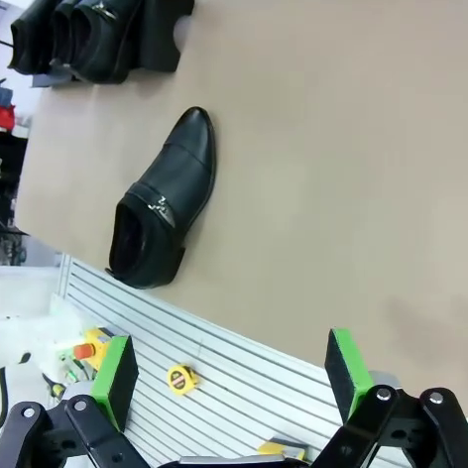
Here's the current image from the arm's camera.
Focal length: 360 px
In standard pixel coordinates, does the shoe at pixel x=160, y=207 have a larger x-coordinate than the white slatted ledge at pixel x=257, y=394?
=> no
If you cut out the shoe at pixel x=160, y=207 and the white slatted ledge at pixel x=257, y=394 and pasted them in a row reversing their left-to-right order, which would be leftmost, the shoe at pixel x=160, y=207 or the white slatted ledge at pixel x=257, y=394?
=> the white slatted ledge
